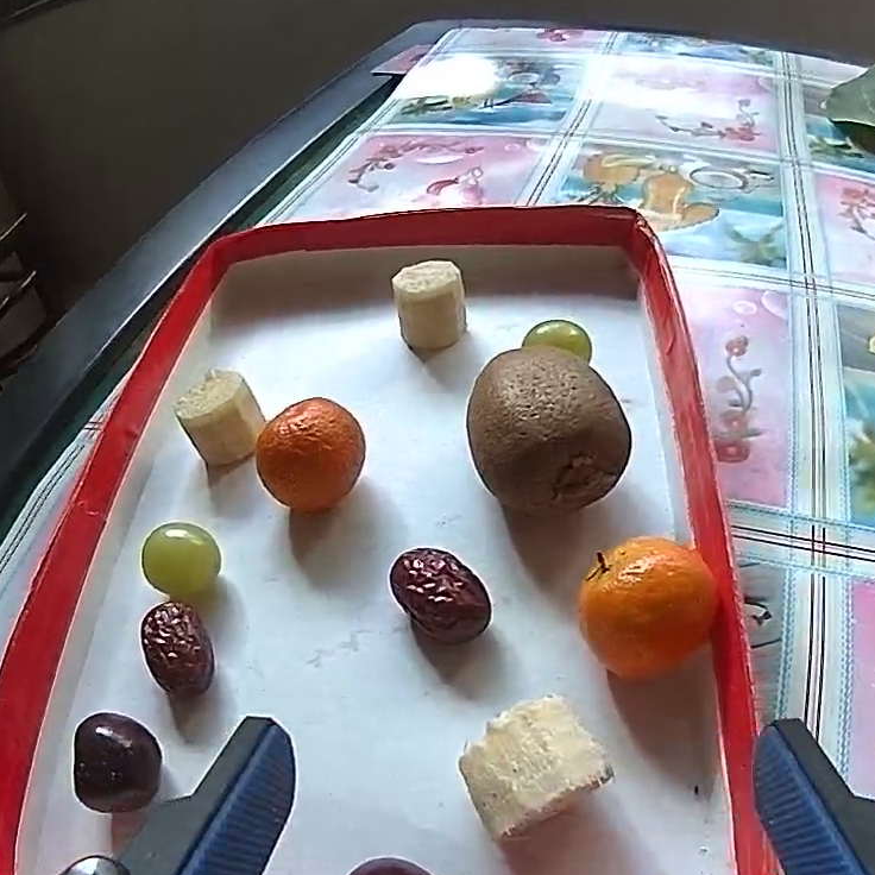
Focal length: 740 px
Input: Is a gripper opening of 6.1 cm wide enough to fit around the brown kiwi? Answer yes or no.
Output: yes
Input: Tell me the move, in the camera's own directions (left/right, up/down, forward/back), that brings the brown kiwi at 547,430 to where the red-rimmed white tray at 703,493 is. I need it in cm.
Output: right: 4.5 cm, then down: 1.7 cm, then forward: 0.5 cm
